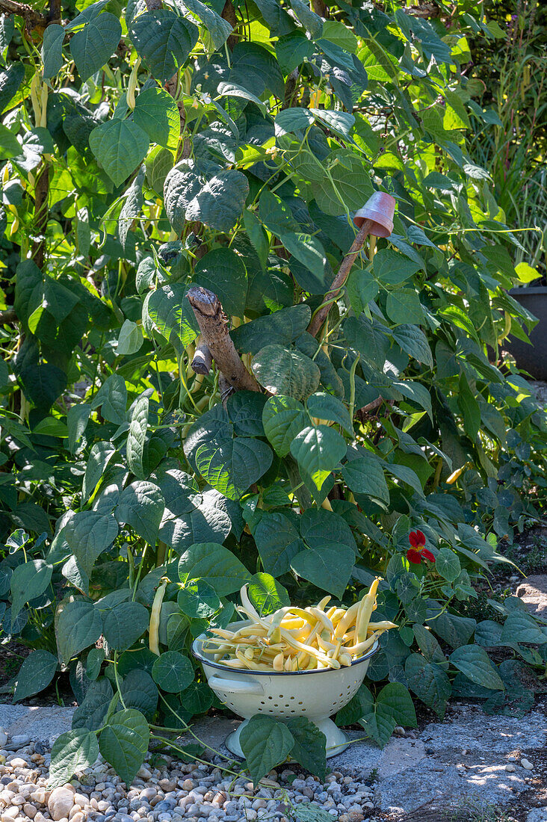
Along its longest axis, how long is the colander foot base (m)?
Answer: roughly 0.2 metres
So how far is the yellow wax bean pod seen at x=156, y=617 from the colander foot base seen at x=323, y=724 (m)?
Answer: roughly 0.3 metres
